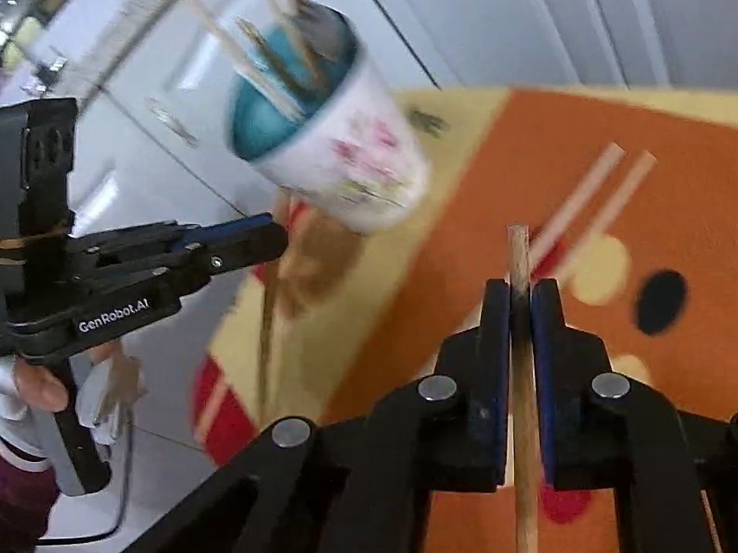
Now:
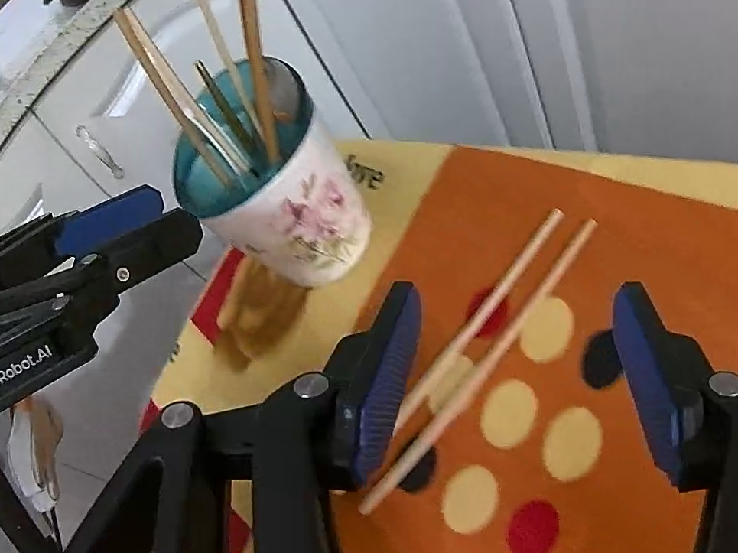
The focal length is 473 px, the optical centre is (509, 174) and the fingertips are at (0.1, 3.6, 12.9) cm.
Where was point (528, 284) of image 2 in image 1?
[583, 223]
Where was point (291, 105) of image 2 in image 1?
[337, 48]
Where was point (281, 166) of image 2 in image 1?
[325, 103]
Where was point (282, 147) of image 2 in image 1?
[329, 87]
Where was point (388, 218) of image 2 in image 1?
[446, 163]
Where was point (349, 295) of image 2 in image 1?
[405, 241]
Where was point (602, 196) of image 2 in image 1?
[660, 130]
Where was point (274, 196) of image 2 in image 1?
[321, 136]
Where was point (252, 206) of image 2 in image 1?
[300, 147]
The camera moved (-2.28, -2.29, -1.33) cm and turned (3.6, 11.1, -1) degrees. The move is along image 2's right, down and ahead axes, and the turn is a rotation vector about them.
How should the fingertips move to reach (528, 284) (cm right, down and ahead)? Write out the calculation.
In image 1: (583, 223)
Lens distortion: small
Corrected for the turn = (583, 223) rotated by (-3.6, -11.1, 1) degrees = (490, 253)
Disparity in x = 490 - 528 = -38 px
Pixels from centre = 490 - 509 = -19 px
Depth = (focal length * move right - pixels from centre * move ahead) / disparity = (473 * (-2.28) - (-19) * (-1.33)) / (-38) = (-1078.44 - 25.27) / (-38) = -1103.71 / (-38) = 29.0 cm
Right of the camera = (x - centre x) * depth / focal length = (528 - 509) * 29.0 / 473 = 1.2 cm
Down from the camera = (y - centre y) * depth / focal length = (284 - 174) * 29.0 / 473 = 6.7 cm
From the fingertips = (right, down, depth) - fingertips = (1.2, 6.7, 29.0) - (0.1, 3.6, 12.9) = (1.1, 3.1, 16.1) cm
Between the fingers? no
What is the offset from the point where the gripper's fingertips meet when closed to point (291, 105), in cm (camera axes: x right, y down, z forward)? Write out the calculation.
In image 1: (337, 48)
Lens distortion: too large to triangulate
Depth by eye ≈ 27.2 cm
Right of the camera ≈ -13.7 cm
Down from the camera ≈ -4.3 cm
From the fingertips = (right, down, depth) - fingertips = (-13.7, -4.3, 27.2) - (0.1, 3.6, 12.9) = (-13.8, -7.9, 14.3) cm
Between the fingers? no
